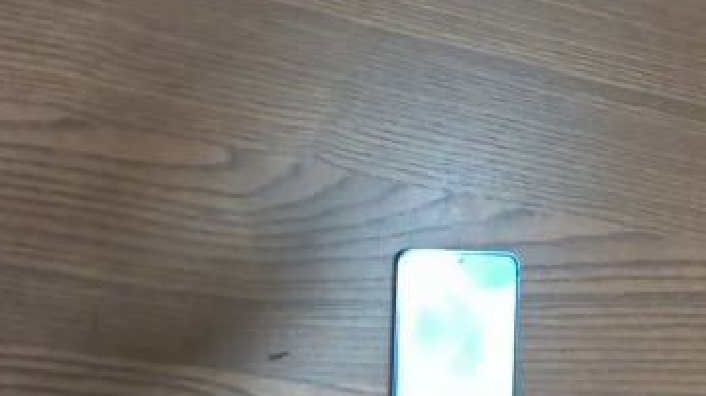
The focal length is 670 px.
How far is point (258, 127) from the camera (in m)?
0.376
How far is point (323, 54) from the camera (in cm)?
38.7
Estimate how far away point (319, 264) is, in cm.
38.2
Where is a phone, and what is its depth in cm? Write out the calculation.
Pixel: (456, 286)
Opposite edges: (393, 383), (515, 387)
Span in the image = sqrt((515 - 393)^2 + (387 - 383)^2) = 122 px
Real span: about 7.4 cm
Depth = focal length * real span / span in the image = 670 * 7.4 / 122 = 40.6 cm
